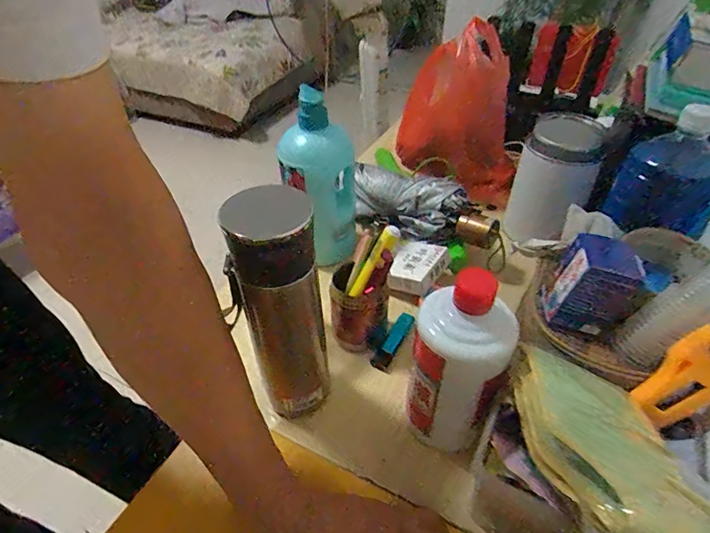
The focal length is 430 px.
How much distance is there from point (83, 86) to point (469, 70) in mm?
547

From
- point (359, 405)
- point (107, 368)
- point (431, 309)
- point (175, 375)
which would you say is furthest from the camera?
point (107, 368)

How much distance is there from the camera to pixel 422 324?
0.34 metres

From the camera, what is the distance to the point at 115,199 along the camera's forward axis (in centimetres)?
25.8

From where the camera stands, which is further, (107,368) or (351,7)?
(351,7)

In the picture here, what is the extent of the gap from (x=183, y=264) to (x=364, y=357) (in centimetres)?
25.7

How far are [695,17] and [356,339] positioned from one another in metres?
0.57

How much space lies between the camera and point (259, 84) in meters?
0.57

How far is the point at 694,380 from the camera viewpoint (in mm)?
309

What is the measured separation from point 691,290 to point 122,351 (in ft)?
1.37

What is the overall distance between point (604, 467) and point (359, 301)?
0.783 ft

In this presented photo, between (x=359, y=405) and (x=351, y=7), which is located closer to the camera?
(x=359, y=405)

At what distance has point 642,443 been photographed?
0.30 metres

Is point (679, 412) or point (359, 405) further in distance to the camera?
point (359, 405)

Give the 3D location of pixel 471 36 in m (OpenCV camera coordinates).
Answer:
(0.159, -0.313, 0.591)

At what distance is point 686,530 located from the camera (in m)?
0.28

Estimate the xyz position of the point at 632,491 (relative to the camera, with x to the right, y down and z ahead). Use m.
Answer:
(0.189, 0.153, 0.297)

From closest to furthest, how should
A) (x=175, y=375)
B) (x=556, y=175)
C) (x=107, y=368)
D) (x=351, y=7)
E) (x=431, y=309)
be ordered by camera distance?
(x=175, y=375) < (x=431, y=309) < (x=556, y=175) < (x=107, y=368) < (x=351, y=7)

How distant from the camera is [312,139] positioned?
511 millimetres

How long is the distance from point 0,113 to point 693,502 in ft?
1.51

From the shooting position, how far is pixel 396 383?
0.47m

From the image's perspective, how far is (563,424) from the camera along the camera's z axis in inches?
12.51

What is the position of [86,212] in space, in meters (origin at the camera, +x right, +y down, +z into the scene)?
(-0.160, -0.032, 0.255)
